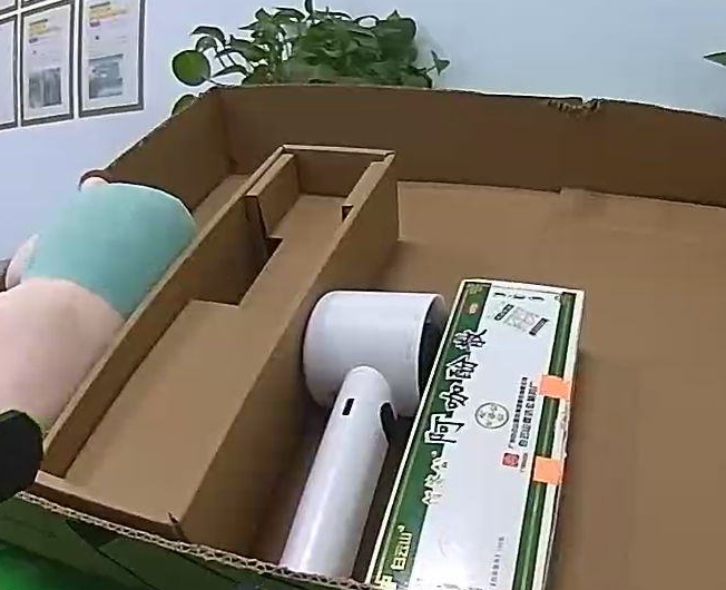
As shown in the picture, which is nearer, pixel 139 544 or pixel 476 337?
pixel 139 544

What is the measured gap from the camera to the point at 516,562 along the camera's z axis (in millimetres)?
213

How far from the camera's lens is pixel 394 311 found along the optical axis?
300mm

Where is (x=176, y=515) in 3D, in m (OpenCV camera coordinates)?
(-0.068, 0.072, 0.223)

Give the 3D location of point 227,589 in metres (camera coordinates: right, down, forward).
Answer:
(-0.051, 0.097, 0.218)

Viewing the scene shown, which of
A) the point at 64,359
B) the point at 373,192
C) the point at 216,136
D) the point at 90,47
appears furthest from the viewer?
the point at 90,47

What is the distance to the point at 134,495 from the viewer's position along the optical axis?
0.766 ft

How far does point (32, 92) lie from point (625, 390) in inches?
82.47

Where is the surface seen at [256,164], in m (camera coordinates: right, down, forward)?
(-0.084, -0.099, 0.513)

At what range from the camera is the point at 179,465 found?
24.3 centimetres

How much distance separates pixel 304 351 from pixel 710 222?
0.282 meters

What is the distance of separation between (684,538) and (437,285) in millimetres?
194

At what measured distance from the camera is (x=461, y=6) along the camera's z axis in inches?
51.84

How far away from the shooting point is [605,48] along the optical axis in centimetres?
121.8

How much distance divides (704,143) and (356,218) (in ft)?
0.775

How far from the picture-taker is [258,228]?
39.3 centimetres

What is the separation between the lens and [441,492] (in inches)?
9.52

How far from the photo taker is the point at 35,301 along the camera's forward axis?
0.984 feet

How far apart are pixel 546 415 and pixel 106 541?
17.7 cm

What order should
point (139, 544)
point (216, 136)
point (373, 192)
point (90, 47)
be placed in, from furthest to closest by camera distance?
1. point (90, 47)
2. point (216, 136)
3. point (373, 192)
4. point (139, 544)

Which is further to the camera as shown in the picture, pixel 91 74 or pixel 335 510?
pixel 91 74

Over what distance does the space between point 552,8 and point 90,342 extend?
1.210m
